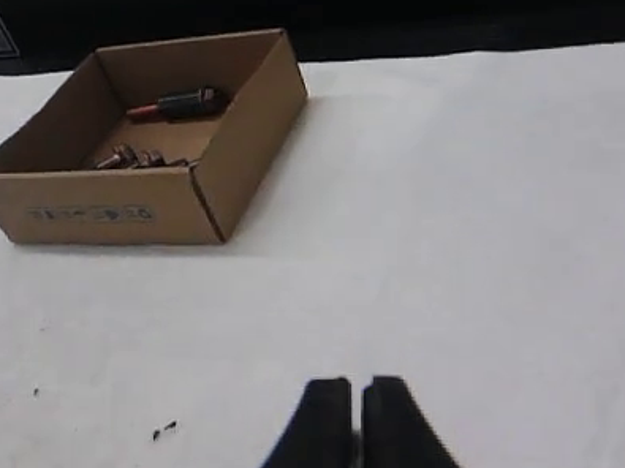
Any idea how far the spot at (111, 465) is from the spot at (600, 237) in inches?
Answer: 9.4 inches.
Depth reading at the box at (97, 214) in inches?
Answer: 17.6 inches.
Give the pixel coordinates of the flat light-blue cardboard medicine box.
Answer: The camera can't see the flat light-blue cardboard medicine box from here.
